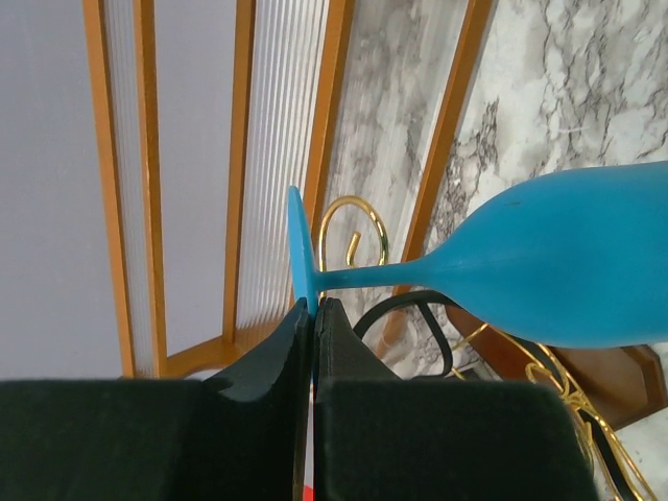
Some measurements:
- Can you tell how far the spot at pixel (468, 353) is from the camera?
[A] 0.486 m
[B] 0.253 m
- A
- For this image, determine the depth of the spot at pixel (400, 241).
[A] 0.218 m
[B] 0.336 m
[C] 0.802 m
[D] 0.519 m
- D
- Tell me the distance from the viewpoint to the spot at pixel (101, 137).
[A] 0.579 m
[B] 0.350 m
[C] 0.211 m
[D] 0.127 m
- B
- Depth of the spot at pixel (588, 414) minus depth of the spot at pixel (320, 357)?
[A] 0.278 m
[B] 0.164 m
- A
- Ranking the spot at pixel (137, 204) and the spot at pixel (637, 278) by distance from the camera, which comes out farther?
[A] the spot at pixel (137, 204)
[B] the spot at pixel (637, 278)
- A
